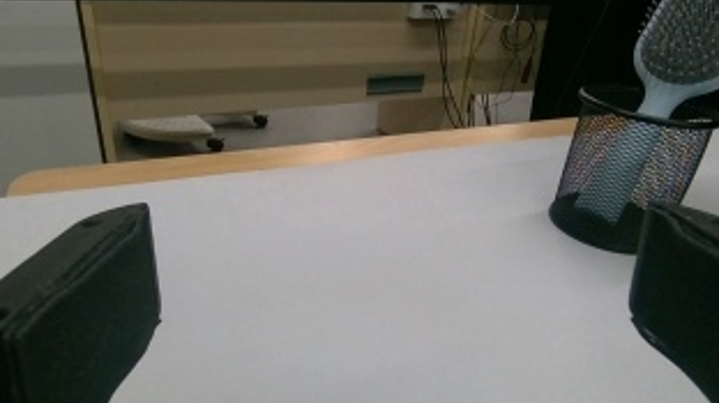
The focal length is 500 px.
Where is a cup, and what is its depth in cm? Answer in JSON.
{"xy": [634, 153], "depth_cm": 32.3}
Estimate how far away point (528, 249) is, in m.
0.345
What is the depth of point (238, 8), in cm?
135.1
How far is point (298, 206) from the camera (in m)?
0.382
